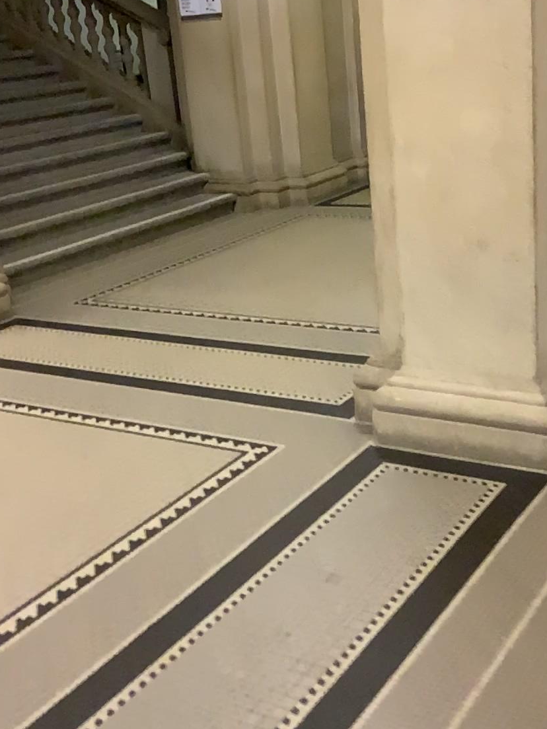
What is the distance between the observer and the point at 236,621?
2918 mm

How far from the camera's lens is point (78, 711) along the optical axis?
8.58ft

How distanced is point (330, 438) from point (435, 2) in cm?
168

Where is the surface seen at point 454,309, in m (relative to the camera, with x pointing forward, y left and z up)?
(3.72, -0.64, 0.20)

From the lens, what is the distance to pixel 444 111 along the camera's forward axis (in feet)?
11.4

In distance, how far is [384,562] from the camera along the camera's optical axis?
3.14m

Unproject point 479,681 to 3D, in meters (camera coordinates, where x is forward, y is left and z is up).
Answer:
(2.56, -0.50, -0.76)

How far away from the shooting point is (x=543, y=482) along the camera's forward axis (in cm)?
352

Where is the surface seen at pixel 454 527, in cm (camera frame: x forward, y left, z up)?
(329, -57, -51)

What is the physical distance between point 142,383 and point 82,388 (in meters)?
0.27

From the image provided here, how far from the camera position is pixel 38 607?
3.10 meters

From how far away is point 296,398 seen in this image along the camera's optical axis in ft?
14.9

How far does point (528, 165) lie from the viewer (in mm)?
3504

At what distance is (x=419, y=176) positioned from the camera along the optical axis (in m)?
3.62
